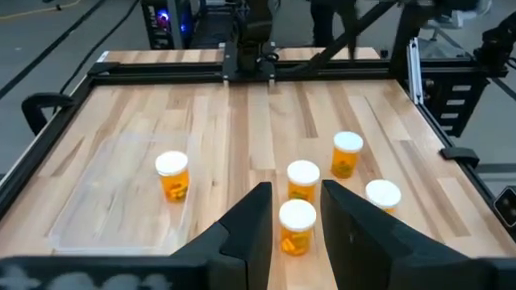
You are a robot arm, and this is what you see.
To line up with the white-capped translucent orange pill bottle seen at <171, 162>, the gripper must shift left.
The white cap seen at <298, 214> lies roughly 29.7 centimeters from the fingertips.
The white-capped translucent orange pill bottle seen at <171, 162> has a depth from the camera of 45.7 centimeters.
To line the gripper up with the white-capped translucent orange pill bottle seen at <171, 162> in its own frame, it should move 15.1 centimeters left and 13.2 centimeters down.
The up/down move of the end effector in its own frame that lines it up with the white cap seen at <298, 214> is 16.6 centimeters down.
